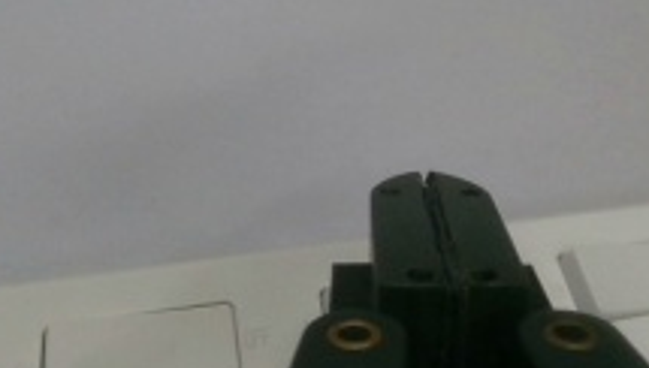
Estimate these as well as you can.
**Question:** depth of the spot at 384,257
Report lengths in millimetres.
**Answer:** 82 millimetres

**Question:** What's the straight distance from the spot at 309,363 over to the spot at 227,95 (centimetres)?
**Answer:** 11.2 centimetres

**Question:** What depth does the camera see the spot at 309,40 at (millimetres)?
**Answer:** 181 millimetres

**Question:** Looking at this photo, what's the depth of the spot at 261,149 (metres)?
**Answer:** 0.159 metres

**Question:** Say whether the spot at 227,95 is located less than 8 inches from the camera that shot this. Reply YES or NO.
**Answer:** YES

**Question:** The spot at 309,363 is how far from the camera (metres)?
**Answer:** 0.066 metres

